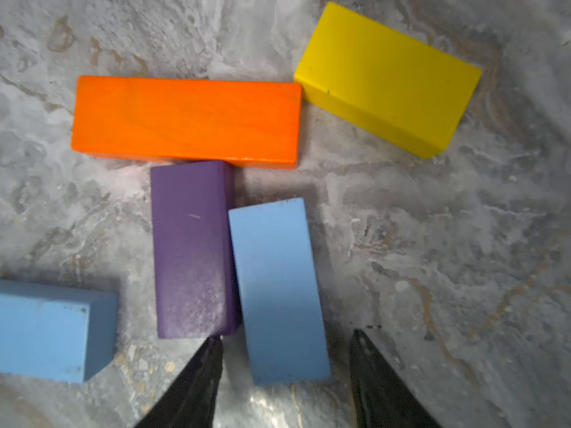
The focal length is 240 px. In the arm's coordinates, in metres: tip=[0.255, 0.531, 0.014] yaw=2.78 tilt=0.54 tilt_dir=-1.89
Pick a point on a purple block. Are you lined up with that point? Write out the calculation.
Purple block: at (192, 248)
Going straight down, the gripper lands at: (288, 346)
Offset right in the image ≈ -0.035 m
Offset up in the image ≈ 0.036 m
Image right, in the arm's axes = (cos(yaw), sin(yaw)) = (cos(2.78), sin(2.78)) = (-0.935, 0.354)
Image up, in the arm's axes = (-sin(yaw), cos(yaw)) = (-0.354, -0.935)
Move = offset right × image right + offset up × image up = -0.035 × (-0.935, 0.354) + 0.036 × (-0.354, -0.935) = (0.020, -0.046) m
Goal = tip + move = (0.255, 0.531) + (0.020, -0.046) = (0.275, 0.485) m
Length of the move = √(0.020² + (-0.046)²) = 0.050 m
Lined up (within 0.02 m)? 0.050 ≥ 0.02, so no
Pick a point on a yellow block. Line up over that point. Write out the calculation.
Yellow block: at (385, 77)
Going straight down, the gripper lands at: (288, 346)
Offset right in the image ≈ 0.035 m
Offset up in the image ≈ 0.094 m
Image right, in the arm's axes = (cos(yaw), sin(yaw)) = (cos(2.78), sin(2.78)) = (-0.935, 0.354)
Image up, in the arm's axes = (-sin(yaw), cos(yaw)) = (-0.354, -0.935)
Move = offset right × image right + offset up × image up = 0.035 × (-0.935, 0.354) + 0.094 × (-0.354, -0.935) = (-0.066, -0.076) m
Goal = tip + move = (0.255, 0.531) + (-0.066, -0.076) = (0.189, 0.455) m
Length of the move = √((-0.066)² + (-0.076)²) = 0.101 m
Lined up before moving (within 0.02 m)? 0.101 ≥ 0.02, so no
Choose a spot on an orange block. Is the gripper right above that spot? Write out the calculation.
Orange block: at (185, 120)
Going straight down, the gripper lands at: (288, 346)
Offset right in the image ≈ -0.039 m
Offset up in the image ≈ 0.081 m
Image right, in the arm's axes = (cos(yaw), sin(yaw)) = (cos(2.78), sin(2.78)) = (-0.935, 0.354)
Image up, in the arm's axes = (-sin(yaw), cos(yaw)) = (-0.354, -0.935)
Move = offset right × image right + offset up × image up = -0.039 × (-0.935, 0.354) + 0.081 × (-0.354, -0.935) = (0.008, -0.090) m
Goal = tip + move = (0.255, 0.531) + (0.008, -0.090) = (0.263, 0.441) m
Length of the move = √(0.008² + (-0.090)²) = 0.090 m
Lined up (within 0.02 m)? 0.090 ≥ 0.02, so no
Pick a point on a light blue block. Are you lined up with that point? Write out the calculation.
Light blue block: at (278, 289)
Going straight down, the gripper lands at: (288, 346)
Offset right in the image ≈ -0.003 m
Offset up in the image ≈ 0.023 m
Image right, in the arm's axes = (cos(yaw), sin(yaw)) = (cos(2.78), sin(2.78)) = (-0.935, 0.354)
Image up, in the arm's axes = (-sin(yaw), cos(yaw)) = (-0.354, -0.935)
Move = offset right × image right + offset up × image up = -0.003 × (-0.935, 0.354) + 0.023 × (-0.354, -0.935) = (-0.005, -0.023) m
Goal = tip + move = (0.255, 0.531) + (-0.005, -0.023) = (0.250, 0.508) m
Length of the move = √((-0.005)² + (-0.023)²) = 0.024 m
Lined up (within 0.02 m)? 0.024 ≥ 0.02, so no
